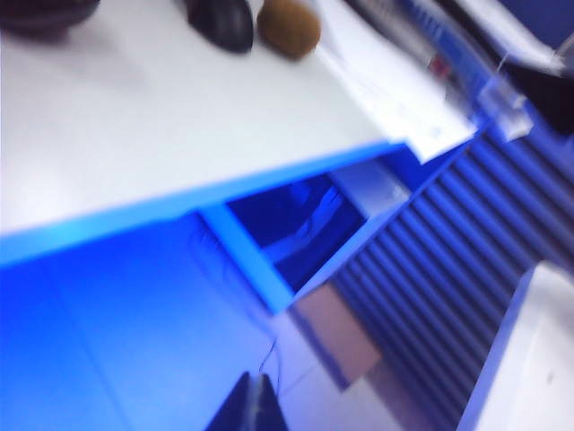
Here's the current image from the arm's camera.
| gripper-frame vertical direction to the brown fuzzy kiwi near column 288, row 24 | up |
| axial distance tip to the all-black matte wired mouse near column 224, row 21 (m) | 0.352 |
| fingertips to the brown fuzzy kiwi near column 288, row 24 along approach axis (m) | 0.399 |
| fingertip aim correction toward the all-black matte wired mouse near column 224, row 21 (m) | left by 0.059 and up by 0.053 |
